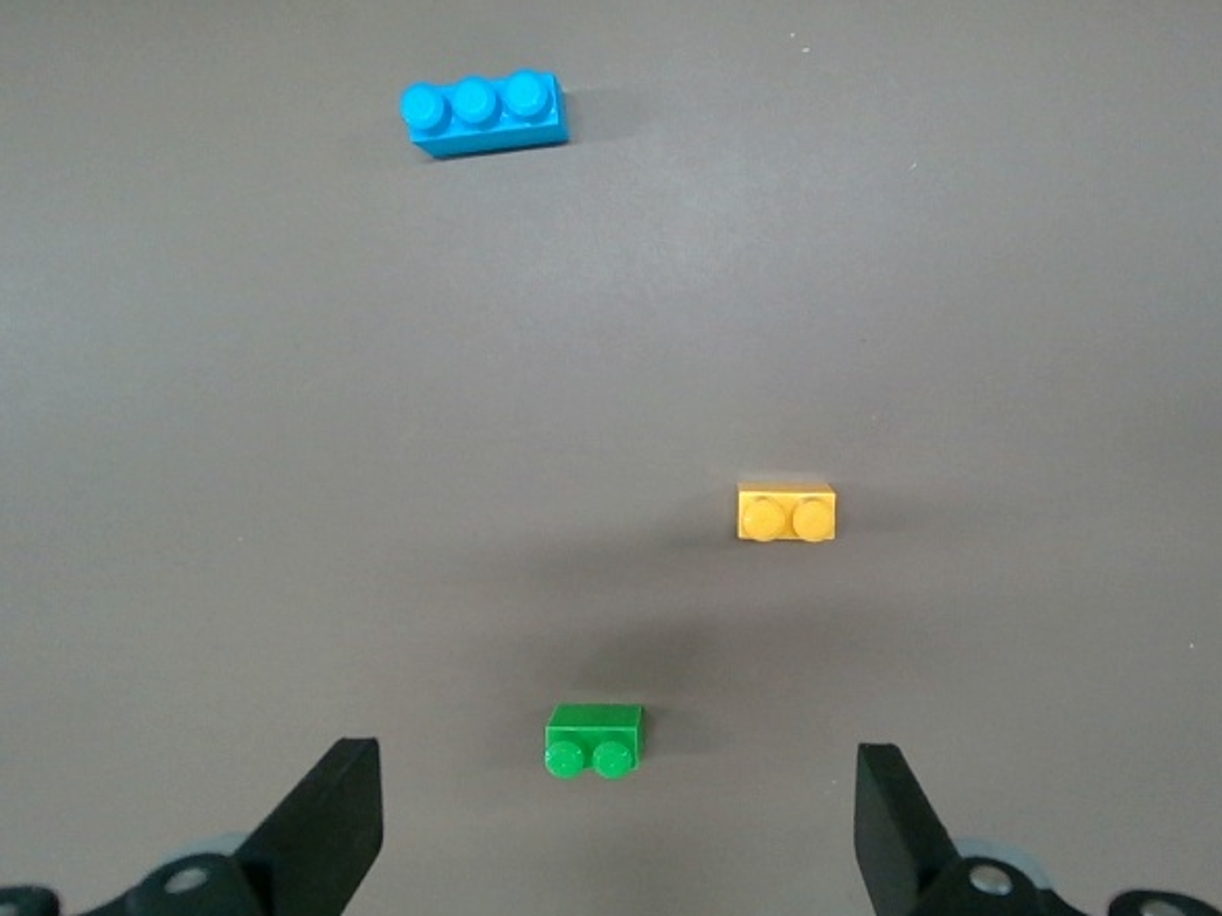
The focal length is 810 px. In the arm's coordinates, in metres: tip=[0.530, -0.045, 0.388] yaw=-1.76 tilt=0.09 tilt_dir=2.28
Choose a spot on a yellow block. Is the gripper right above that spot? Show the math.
Yellow block: pixel (783, 511)
Where the gripper would land: (688, 457)
Gap right in the image ≈ 0.061 m
Gap up in the image ≈ -0.027 m
Image right, in the arm's axes = (cos(yaw), sin(yaw)) = (cos(-1.76), sin(-1.76)) = (-0.188, -0.982)
Image up, in the arm's axes = (-sin(yaw), cos(yaw)) = (0.982, -0.188)
Move = gap right · image right + gap up · image up = 0.061 · (-0.188, -0.982) + (-0.027) · (0.982, -0.188) = (-0.038, -0.055) m
New position = tip + move = (0.530, -0.045) + (-0.038, -0.055) = (0.492, -0.100) m
Distance to move = √((-0.038)² + (-0.055)²) = 0.067 m
Lined up (within 0.02 m)? 0.067 ≥ 0.02, so no
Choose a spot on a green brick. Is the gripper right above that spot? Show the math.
Green brick: pixel (598, 738)
Where the gripper would land: (688, 457)
Gap right in the image ≈ -0.062 m
Gap up in the image ≈ -0.184 m
Image right, in the arm's axes = (cos(yaw), sin(yaw)) = (cos(-1.76), sin(-1.76)) = (-0.188, -0.982)
Image up, in the arm's axes = (-sin(yaw), cos(yaw)) = (0.982, -0.188)
Move = gap right · image right + gap up · image up = -0.062 · (-0.188, -0.982) + (-0.184) · (0.982, -0.188) = (-0.169, 0.095) m
New position = tip + move = (0.530, -0.045) + (-0.169, 0.095) = (0.361, 0.050) m
Distance to move = √((-0.169)² + 0.095²) = 0.194 m
Lined up (within 0.02 m)? 0.194 ≥ 0.02, so no
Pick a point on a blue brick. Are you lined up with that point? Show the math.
Blue brick: pixel (515, 113)
Where the gripper would land: (688, 457)
Gap right in the image ≈ -0.101 m
Gap up in the image ≈ 0.218 m
Image right, in the arm's axes = (cos(yaw), sin(yaw)) = (cos(-1.76), sin(-1.76)) = (-0.188, -0.982)
Image up, in the arm's axes = (-sin(yaw), cos(yaw)) = (0.982, -0.188)
Move = gap right · image right + gap up · image up = -0.101 · (-0.188, -0.982) + 0.218 · (0.982, -0.188) = (0.233, 0.058) m
New position = tip + move = (0.530, -0.045) + (0.233, 0.058) = (0.763, 0.013) m
Distance to move = √(0.233² + 0.058²) = 0.240 m
Lined up (within 0.02 m)? 0.240 ≥ 0.02, so no
